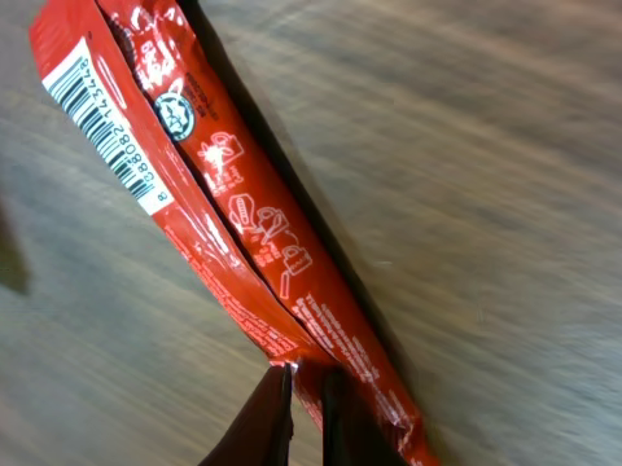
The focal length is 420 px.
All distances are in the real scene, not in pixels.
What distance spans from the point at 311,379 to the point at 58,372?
11.9cm

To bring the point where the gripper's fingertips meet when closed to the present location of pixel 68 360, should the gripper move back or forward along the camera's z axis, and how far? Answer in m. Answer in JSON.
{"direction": "forward", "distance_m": 0.056}

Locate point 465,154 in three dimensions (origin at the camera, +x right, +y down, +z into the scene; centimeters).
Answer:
(2.5, -1.2, 6.7)

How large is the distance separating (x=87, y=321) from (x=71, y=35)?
0.297ft

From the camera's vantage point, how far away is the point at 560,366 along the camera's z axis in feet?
0.26

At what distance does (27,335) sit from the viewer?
153 mm

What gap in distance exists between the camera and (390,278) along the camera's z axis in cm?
8.3

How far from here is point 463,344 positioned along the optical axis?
0.09 m

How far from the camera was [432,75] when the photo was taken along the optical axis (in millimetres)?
63

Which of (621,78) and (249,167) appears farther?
(249,167)

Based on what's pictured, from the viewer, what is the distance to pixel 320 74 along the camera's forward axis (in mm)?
69

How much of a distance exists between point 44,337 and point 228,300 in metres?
0.10

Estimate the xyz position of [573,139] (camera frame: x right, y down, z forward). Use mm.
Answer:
(38, -14, 60)

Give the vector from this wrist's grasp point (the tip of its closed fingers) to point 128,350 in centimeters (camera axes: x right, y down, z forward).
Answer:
(-5.7, 0.3, 3.7)

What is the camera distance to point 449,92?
0.208ft

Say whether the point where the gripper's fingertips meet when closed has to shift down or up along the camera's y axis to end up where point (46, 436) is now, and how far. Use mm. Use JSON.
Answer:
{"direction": "down", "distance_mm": 64}

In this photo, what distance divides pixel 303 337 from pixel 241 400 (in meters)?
0.05

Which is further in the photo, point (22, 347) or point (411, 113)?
point (22, 347)

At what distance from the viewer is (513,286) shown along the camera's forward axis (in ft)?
0.24

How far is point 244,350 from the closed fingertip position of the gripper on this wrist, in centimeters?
2.3

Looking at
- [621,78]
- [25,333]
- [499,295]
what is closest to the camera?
[621,78]

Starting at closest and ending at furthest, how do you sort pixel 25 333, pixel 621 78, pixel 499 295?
pixel 621 78 → pixel 499 295 → pixel 25 333

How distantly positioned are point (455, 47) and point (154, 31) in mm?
49

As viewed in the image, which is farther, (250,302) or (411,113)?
(250,302)

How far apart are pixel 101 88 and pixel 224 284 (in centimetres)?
4.4

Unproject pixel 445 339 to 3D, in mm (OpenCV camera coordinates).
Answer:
(27, 22, 86)

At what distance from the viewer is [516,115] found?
0.06 meters
